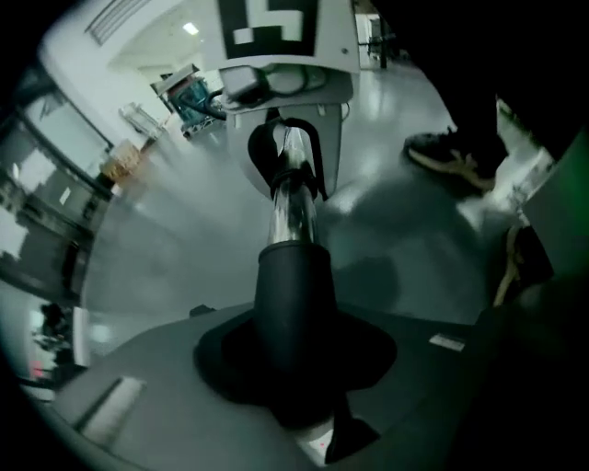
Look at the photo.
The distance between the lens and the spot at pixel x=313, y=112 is 9.3 cm.
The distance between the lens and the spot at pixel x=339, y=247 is 23.2 cm.
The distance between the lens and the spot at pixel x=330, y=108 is 8.9 cm.
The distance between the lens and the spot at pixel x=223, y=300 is 23.3 cm.
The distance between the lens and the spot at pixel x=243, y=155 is 12.6 cm.
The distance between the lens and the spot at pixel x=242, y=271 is 25.2 cm.
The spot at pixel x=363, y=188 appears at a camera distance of 27.1 cm.
